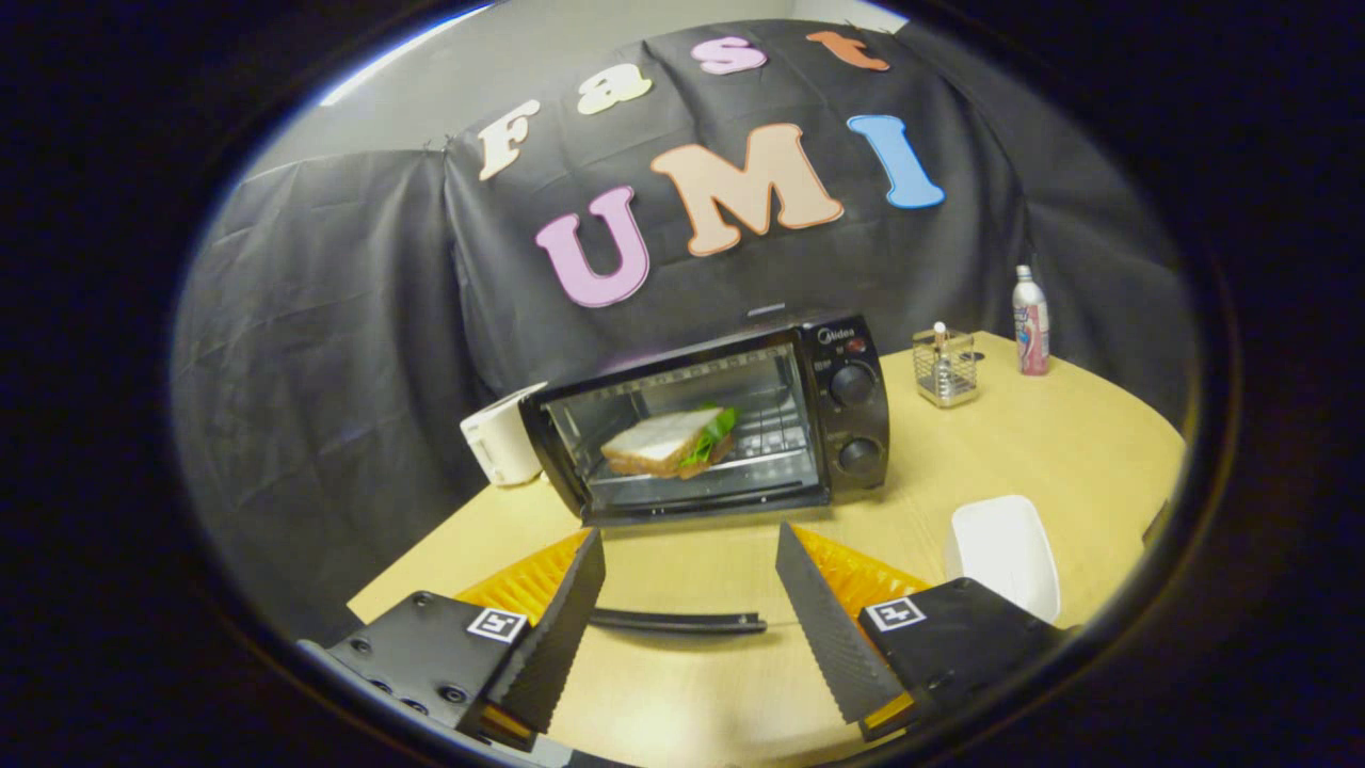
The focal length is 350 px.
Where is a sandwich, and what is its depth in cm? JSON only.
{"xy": [675, 444], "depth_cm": 32.8}
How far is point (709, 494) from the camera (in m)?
0.360
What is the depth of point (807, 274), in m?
0.685
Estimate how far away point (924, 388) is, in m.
0.460
